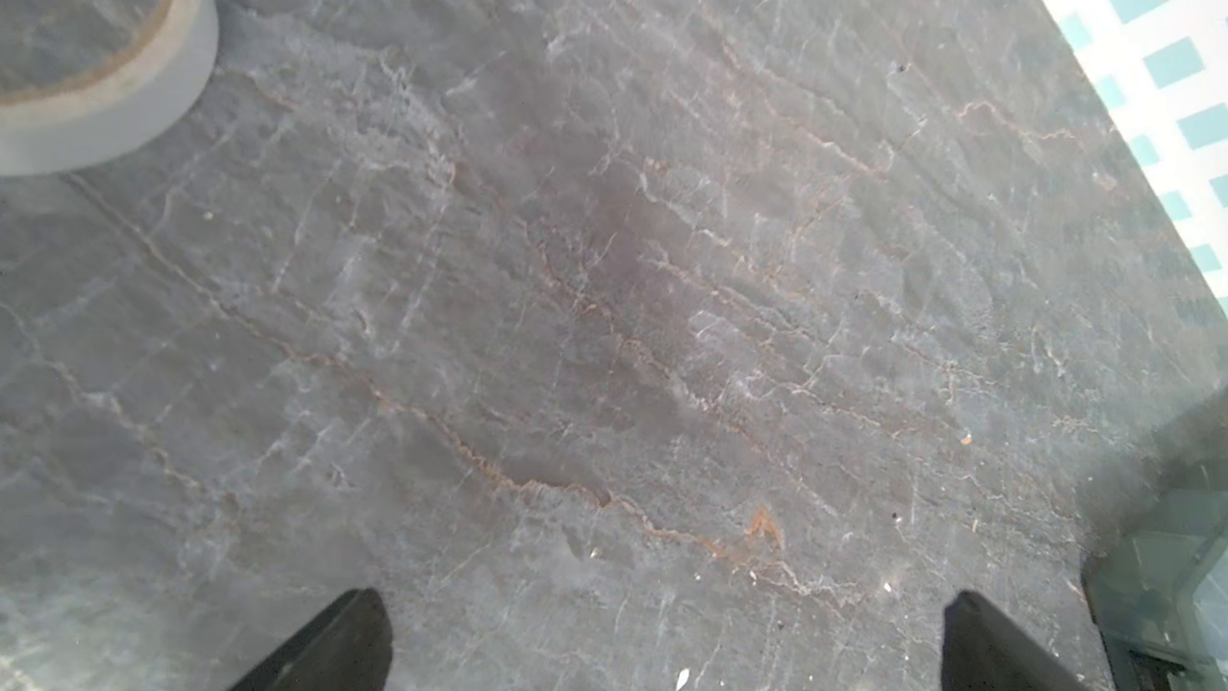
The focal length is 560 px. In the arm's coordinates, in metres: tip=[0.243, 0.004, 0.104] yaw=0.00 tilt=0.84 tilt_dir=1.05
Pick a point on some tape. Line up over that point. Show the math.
Tape: at (176, 40)
Spot straight below the gripper: (504, 550)
Offset right in the image ~ -0.093 m
Offset up in the image ~ 0.121 m
Image right, in the arm's axes = (cos(yaw), sin(yaw)) = (cos(0.00), sin(0.00)) = (1.000, 0.000)
Image up, in the arm's axes = (-sin(yaw), cos(yaw)) = (0.000, 1.000)
Move = offset right * image right + offset up * image up = -0.093 * (1.000, 0.000) + 0.121 * (0.000, 1.000) = (-0.093, 0.121) m
New position = tip + move = (0.243, 0.004) + (-0.093, 0.121) = (0.150, 0.125) m
Length of the move = sqrt((-0.093)**2 + 0.121**2) = 0.153 m
Lined up before the move (within 0.02 m)? 0.153 >= 0.02, so no
